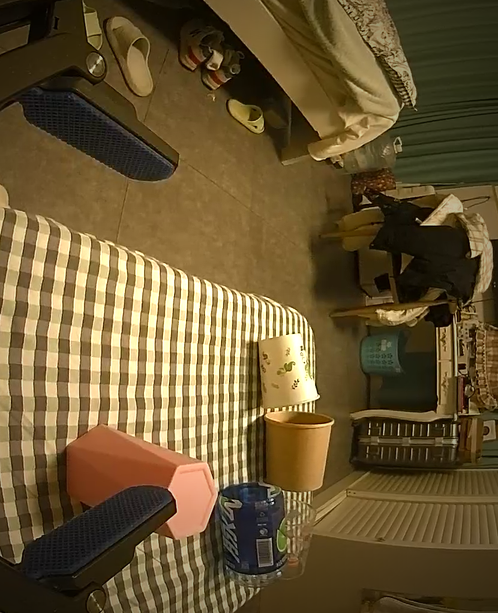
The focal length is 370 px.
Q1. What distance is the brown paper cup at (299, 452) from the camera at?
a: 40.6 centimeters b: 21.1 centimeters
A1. a

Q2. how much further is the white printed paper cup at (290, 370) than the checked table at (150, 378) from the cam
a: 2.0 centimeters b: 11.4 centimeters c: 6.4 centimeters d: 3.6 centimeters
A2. b

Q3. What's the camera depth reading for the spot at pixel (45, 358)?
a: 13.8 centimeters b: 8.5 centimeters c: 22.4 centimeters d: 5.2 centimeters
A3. c

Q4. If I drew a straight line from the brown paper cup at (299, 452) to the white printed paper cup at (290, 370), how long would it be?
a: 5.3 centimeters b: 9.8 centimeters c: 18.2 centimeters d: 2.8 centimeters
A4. b

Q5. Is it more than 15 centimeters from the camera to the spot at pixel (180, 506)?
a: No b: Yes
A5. b

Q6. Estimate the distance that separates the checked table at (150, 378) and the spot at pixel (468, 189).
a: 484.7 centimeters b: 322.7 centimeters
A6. b

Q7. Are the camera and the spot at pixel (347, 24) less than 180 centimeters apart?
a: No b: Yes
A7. b

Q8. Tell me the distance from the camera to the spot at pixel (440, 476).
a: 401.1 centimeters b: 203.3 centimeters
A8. b

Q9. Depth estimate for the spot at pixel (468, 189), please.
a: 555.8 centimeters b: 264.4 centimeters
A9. b

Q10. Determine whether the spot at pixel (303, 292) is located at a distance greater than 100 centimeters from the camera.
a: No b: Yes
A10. b

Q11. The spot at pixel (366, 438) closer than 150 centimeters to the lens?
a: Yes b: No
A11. b

